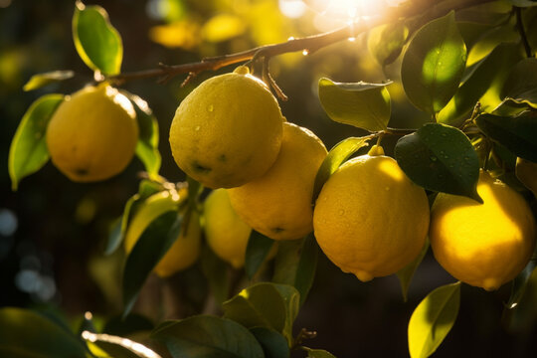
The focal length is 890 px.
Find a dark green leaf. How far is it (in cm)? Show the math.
Pixel: (148, 255)
Edge pixels: (123, 315), (173, 211)
Apparent size = √((173 - 123)² + (315 - 211)²) = 115 px
Physical size ≈ 8.5 cm
Depth = focal length × physical size / apparent size = 890 × 8.5 / 115 = 65.8 cm
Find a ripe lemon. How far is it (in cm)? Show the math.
Pixel: (371, 217)
Edge pixels: (372, 277), (373, 146)
Apparent size = √((373 - 372)² + (277 - 146)²) = 131 px
Physical size ≈ 7.5 cm
Depth = focal length × physical size / apparent size = 890 × 7.5 / 131 = 51.0 cm
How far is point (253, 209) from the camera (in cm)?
55.5
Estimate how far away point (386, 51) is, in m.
0.65
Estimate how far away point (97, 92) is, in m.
0.71
